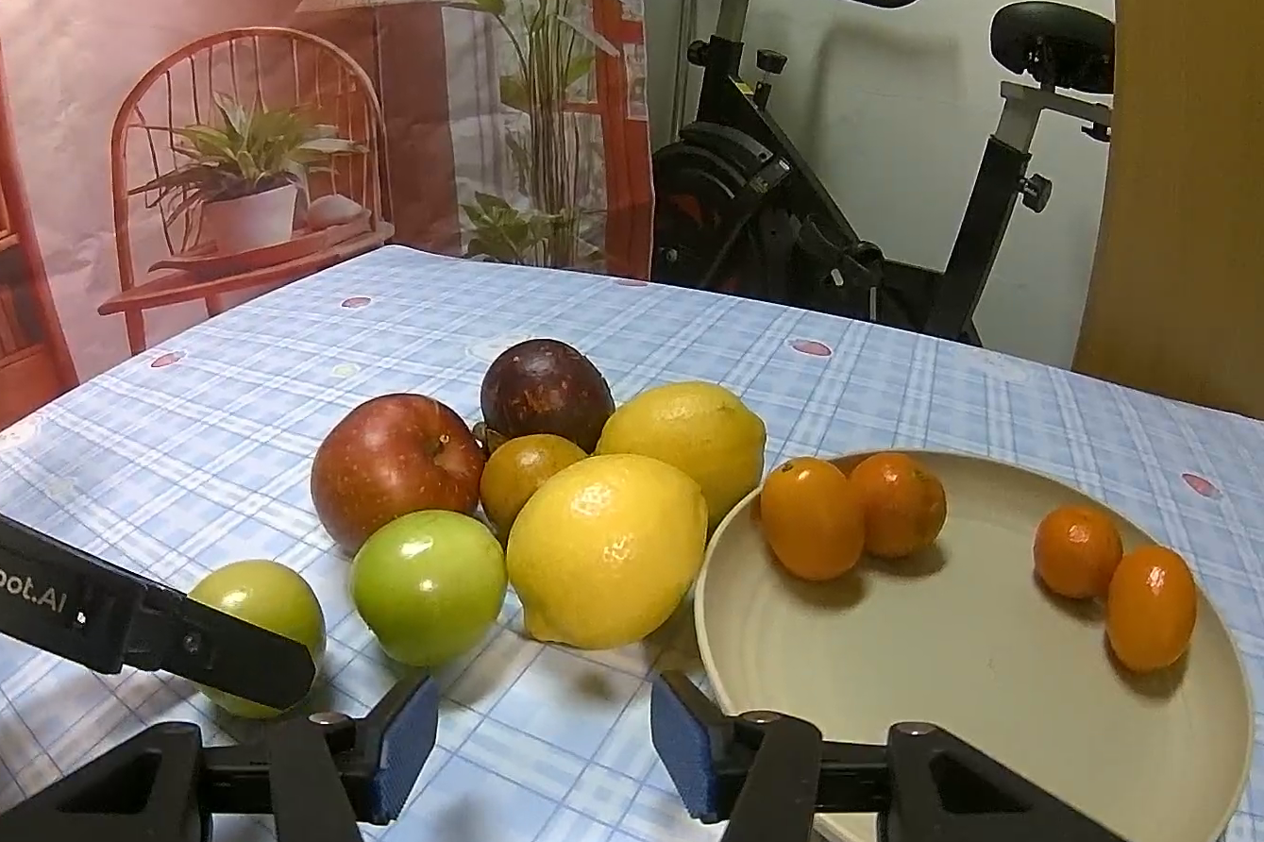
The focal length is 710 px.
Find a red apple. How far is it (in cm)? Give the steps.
Location: (400, 454)
Edge pixels: (311, 493), (474, 438)
Size in pixels = sqrt((474 - 311)^2 + (493 - 438)^2) = 172 px
Physical size ≈ 6.2 cm
Depth = focal length * physical size / size in pixels = 710 * 6.2 / 172 = 25.6 cm
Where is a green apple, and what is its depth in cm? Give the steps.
Location: (431, 573)
Edge pixels: (369, 627), (496, 539)
Size in pixels = sqrt((496 - 369)^2 + (627 - 539)^2) = 155 px
Physical size ≈ 4.6 cm
Depth = focal length * physical size / size in pixels = 710 * 4.6 / 155 = 21.1 cm
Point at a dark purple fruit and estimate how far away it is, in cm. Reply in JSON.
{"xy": [542, 385], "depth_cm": 27.1}
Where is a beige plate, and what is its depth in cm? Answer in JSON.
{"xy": [951, 637], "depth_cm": 20.6}
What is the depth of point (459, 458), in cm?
24.9
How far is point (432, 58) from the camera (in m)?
0.91
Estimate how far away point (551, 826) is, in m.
0.17
